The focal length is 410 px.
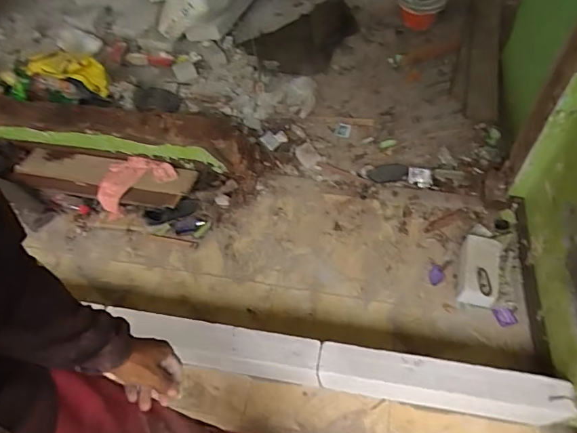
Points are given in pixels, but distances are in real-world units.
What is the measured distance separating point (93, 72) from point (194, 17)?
613 mm

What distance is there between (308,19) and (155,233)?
159.4 centimetres

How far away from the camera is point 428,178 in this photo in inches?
63.36

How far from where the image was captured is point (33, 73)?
7.166 ft

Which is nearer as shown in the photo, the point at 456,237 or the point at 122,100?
the point at 456,237

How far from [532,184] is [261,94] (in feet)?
4.282

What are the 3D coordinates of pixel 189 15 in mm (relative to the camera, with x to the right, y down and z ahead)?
(-549, -1124, 2237)

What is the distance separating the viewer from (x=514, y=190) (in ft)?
4.541

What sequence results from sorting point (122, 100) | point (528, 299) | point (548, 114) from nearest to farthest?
point (548, 114) → point (528, 299) → point (122, 100)

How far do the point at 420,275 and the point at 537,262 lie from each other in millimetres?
367

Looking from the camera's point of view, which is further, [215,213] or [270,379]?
[215,213]

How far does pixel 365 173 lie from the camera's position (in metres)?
1.670

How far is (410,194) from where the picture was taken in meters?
1.581

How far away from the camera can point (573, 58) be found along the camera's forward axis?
96.8 centimetres

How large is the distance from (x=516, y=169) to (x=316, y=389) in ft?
3.207

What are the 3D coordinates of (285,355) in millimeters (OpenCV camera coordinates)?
(-5, 356, 1093)

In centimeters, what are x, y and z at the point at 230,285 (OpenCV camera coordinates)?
(-19.7, 23.4, 145.2)

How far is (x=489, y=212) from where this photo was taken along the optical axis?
1484mm

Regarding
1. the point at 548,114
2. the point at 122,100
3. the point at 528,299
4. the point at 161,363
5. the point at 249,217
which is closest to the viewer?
the point at 161,363

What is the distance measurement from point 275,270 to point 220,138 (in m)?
0.550

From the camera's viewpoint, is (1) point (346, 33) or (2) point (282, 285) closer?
(2) point (282, 285)

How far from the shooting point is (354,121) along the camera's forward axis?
190.2 centimetres

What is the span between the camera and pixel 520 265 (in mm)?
1384
